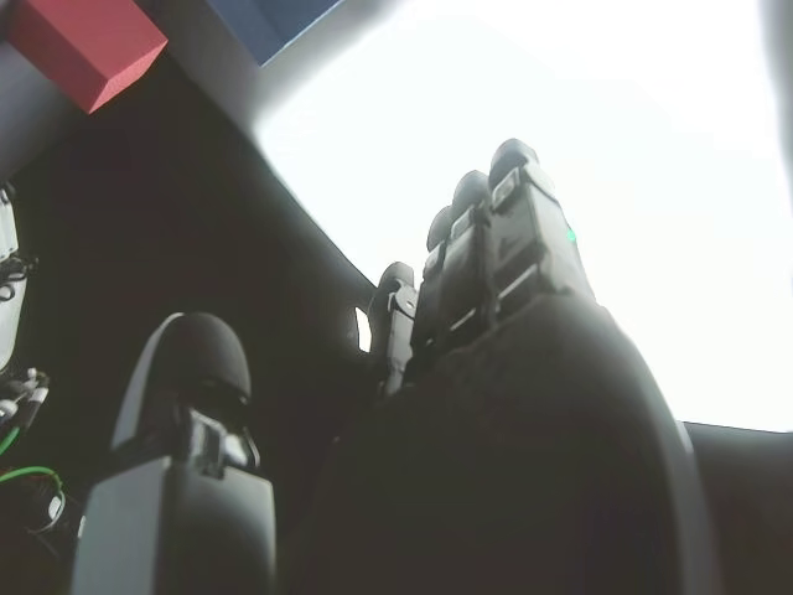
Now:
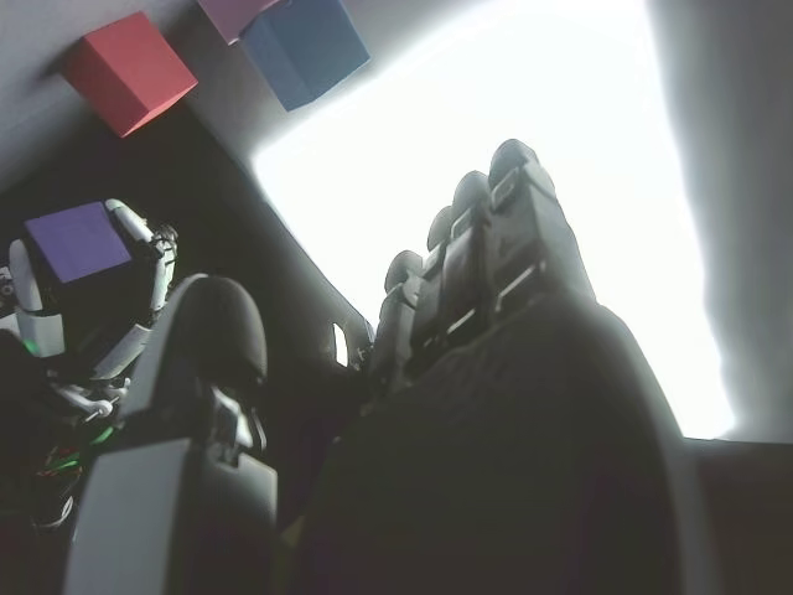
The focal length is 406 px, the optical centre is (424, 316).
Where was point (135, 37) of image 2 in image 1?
out of view
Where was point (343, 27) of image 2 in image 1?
out of view
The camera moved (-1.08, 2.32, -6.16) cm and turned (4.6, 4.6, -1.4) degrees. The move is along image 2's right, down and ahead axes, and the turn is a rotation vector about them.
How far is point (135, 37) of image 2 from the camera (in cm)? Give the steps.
Match in image 1: out of view, so can't triangulate
Depth by eye ≈ 34.0 cm
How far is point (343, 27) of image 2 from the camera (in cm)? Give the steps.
Match in image 1: out of view, so can't triangulate
Depth by eye ≈ 25.8 cm
